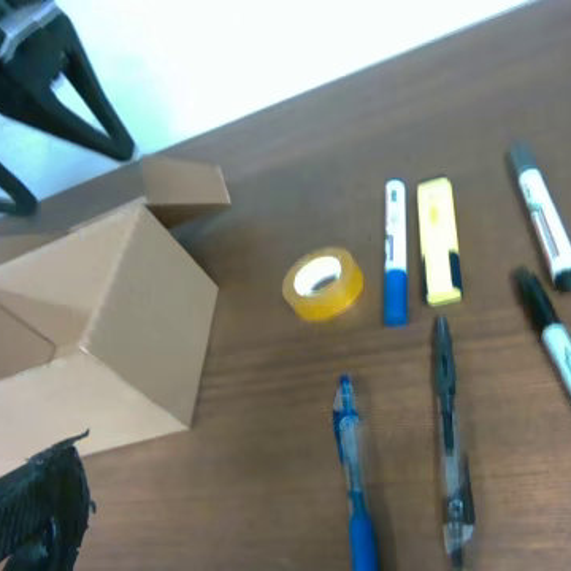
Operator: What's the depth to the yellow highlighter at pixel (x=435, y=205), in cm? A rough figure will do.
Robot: about 37 centimeters
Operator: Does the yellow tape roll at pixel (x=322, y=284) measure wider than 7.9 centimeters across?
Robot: no
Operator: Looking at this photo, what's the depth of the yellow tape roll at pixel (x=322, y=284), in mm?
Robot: about 381 millimeters
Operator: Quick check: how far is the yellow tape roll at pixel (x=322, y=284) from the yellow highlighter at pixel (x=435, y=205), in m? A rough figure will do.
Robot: about 0.10 meters
